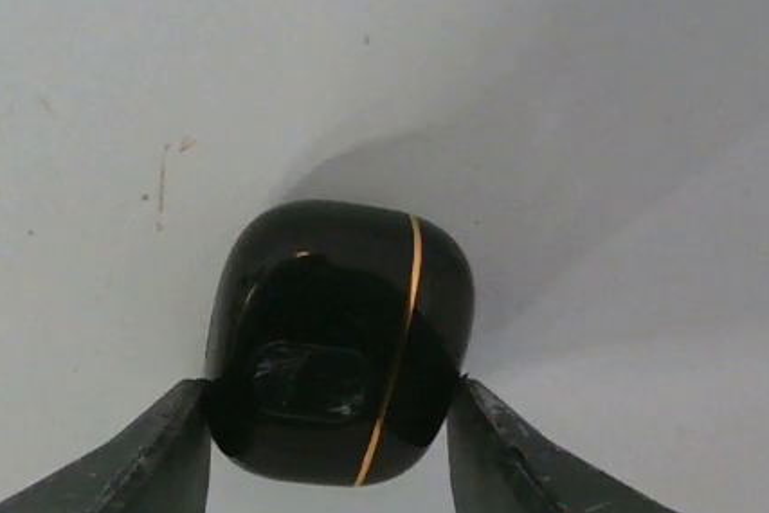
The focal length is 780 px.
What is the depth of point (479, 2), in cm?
12.7
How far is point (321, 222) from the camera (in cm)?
12.5
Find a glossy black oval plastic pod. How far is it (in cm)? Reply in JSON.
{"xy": [344, 299], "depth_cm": 12.3}
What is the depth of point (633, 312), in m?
0.158
